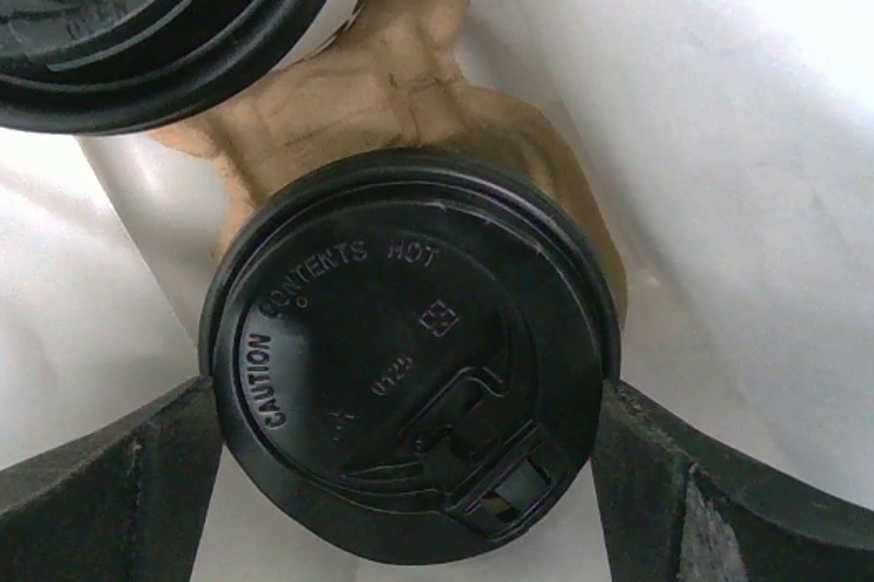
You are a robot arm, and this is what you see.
Does a 10 centimetres opening suffice to grasp the black lid at pixel (x=412, y=334) across its width? Yes or no? Yes
